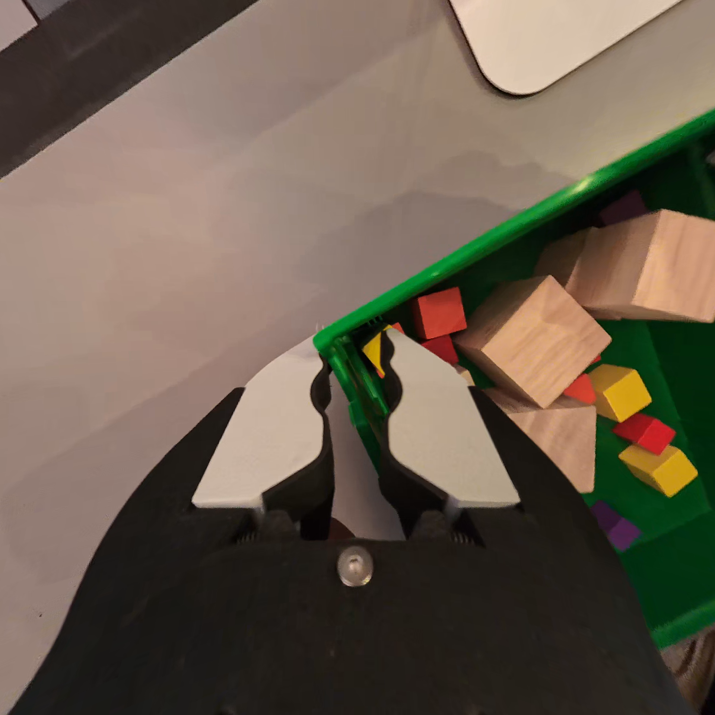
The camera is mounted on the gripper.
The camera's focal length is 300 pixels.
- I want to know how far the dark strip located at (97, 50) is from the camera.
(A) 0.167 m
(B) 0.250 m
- (A) 0.167 m
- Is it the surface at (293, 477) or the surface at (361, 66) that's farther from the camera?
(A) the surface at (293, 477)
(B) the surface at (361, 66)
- (B) the surface at (361, 66)
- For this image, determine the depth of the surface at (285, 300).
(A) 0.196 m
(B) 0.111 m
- (A) 0.196 m
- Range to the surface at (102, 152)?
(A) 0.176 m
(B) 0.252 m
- (A) 0.176 m
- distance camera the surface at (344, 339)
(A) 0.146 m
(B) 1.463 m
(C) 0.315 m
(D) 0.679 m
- (A) 0.146 m
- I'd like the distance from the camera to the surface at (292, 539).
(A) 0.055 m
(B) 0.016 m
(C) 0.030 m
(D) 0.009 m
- (A) 0.055 m
